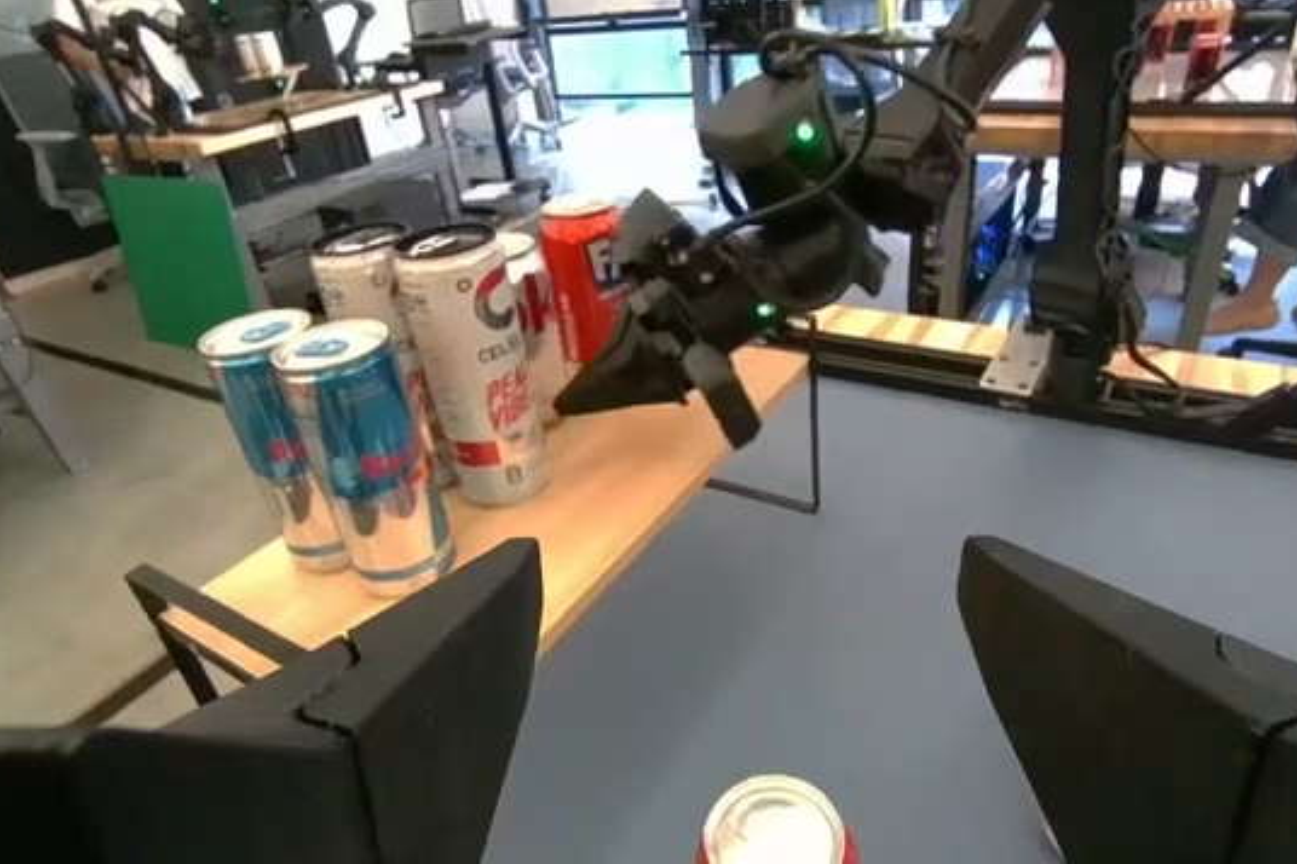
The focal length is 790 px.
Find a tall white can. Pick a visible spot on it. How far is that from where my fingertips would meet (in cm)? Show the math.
Where the fingertips would meet: at (750, 572), depth ≈ 11.0 cm
Tall white can: at (477, 356), depth ≈ 40.3 cm
Ahead = object depth - fingertip depth = 40.3 - 11.0 = 29.3 cm
Right of the fingertips ≈ -11.3 cm
Down from the fingertips ≈ -6.0 cm
Distance = √(ahead² + right² + down²) = √(29.3² + (-11.3)² + (-6.0)²) = 32.0 cm
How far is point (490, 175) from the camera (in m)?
2.844
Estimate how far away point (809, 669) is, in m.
0.519
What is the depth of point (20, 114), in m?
2.274
